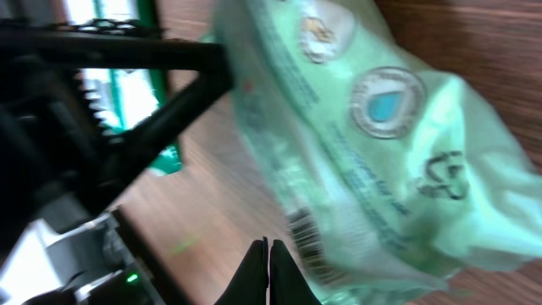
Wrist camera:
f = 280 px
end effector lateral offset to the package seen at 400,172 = 3.7 centimetres right
